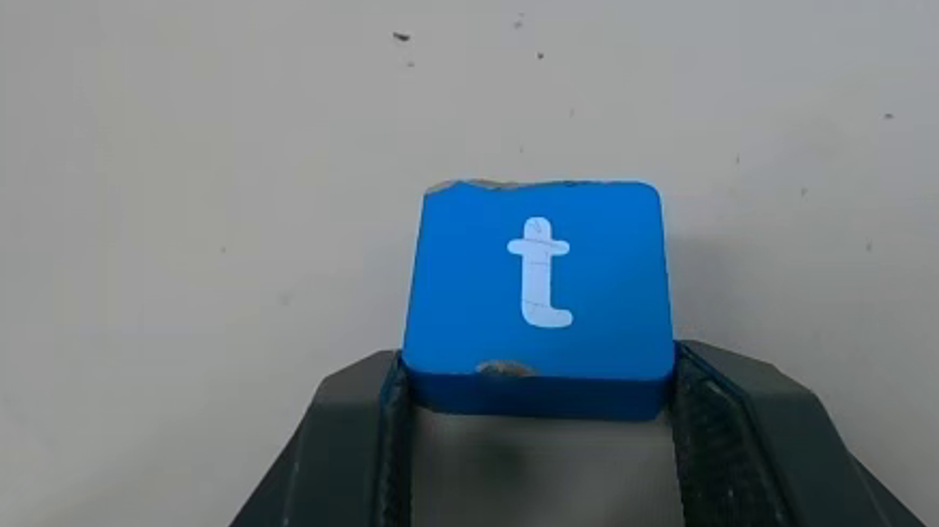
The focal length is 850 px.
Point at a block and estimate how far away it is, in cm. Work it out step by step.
Location: (540, 306)
Edge pixels: (412, 298), (670, 301)
Size in the image = sqrt((670 - 412)^2 + (301 - 298)^2) = 258 px
Actual size ≈ 2.9 cm
Depth = focal length * actual size / size in the image = 850 * 2.9 / 258 = 9.6 cm
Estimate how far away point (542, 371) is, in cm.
8.9
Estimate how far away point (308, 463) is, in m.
0.07
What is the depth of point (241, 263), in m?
0.12
